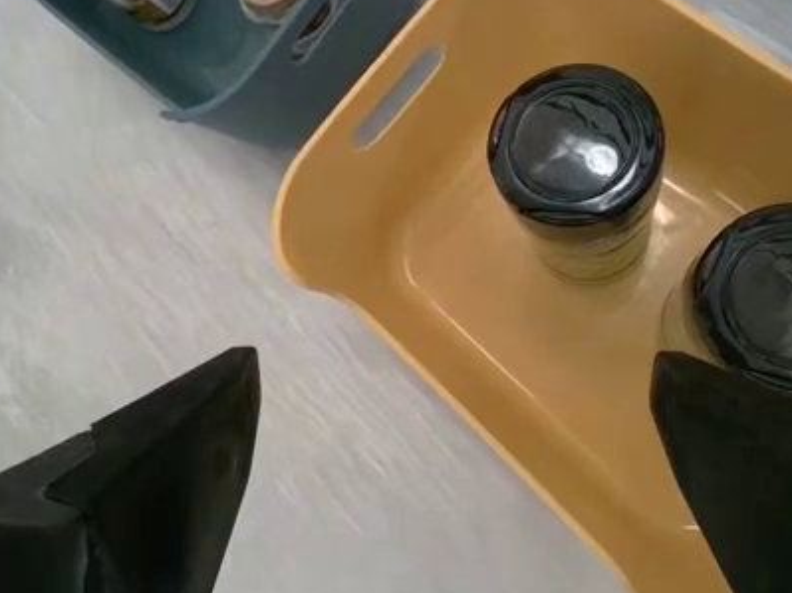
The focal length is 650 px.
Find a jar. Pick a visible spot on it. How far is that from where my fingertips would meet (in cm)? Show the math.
Where the fingertips would meet: at (458, 374), depth ≈ 10.9 cm
Jar: at (578, 131), depth ≈ 16.1 cm
Forward = object depth - fingertip depth = 16.1 - 10.9 = 5.2 cm
Right of the fingertips ≈ 3.5 cm
Down from the fingertips ≈ -5.1 cm
Straight-line distance = sqrt(forward^2 + right^2 + down^2) = sqrt(5.2^2 + 3.5^2 + (-5.1)^2) = 8.1 cm
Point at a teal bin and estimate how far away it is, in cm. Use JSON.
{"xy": [253, 80], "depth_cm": 23.8}
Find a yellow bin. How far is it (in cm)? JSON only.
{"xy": [530, 344], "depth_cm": 25.6}
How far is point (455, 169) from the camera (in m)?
0.274
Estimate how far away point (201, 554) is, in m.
0.082
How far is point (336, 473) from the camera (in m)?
0.279
